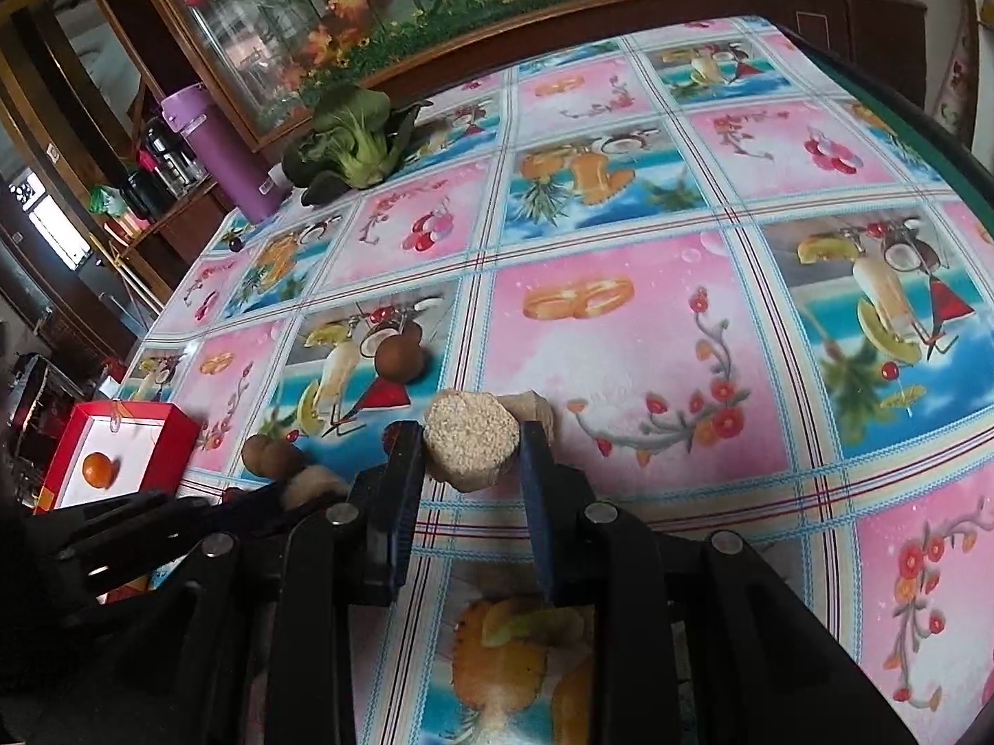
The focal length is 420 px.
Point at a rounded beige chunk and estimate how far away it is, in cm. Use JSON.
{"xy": [469, 436], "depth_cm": 11.5}
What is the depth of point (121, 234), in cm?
148.5
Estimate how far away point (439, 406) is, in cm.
12.3
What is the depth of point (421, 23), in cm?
104.3
